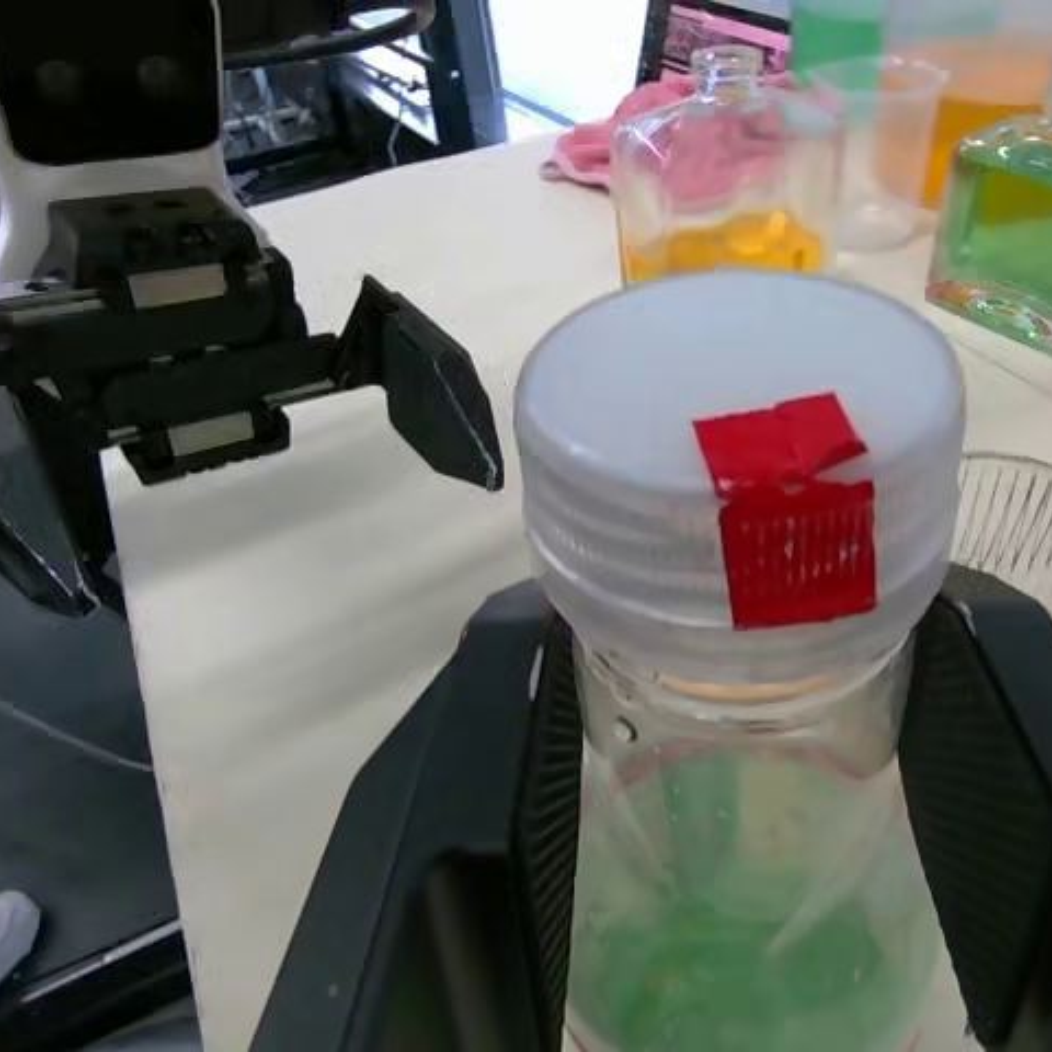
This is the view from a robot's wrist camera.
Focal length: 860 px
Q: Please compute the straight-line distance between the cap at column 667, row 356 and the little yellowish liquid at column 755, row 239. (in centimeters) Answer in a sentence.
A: The vector from the cap at column 667, row 356 to the little yellowish liquid at column 755, row 239 has a length of 32.0 cm.
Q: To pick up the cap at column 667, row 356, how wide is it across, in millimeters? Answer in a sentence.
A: To grasp the cap at column 667, row 356, the gripper must open about 33 mm.
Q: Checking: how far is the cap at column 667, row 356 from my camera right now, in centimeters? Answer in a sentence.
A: From where the picture was taken, the cap at column 667, row 356 is about 7.2 cm away.
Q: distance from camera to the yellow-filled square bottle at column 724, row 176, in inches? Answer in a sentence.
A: From where the picture was taken, the yellow-filled square bottle at column 724, row 176 is about 14.1 in away.
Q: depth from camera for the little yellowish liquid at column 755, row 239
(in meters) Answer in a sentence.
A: In camera coordinates, the little yellowish liquid at column 755, row 239 has a depth of 0.370 m.
